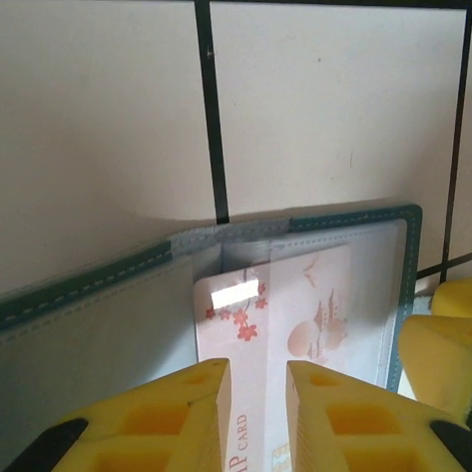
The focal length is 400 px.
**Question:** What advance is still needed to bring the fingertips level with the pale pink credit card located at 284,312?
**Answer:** Approx. 0.036 metres.

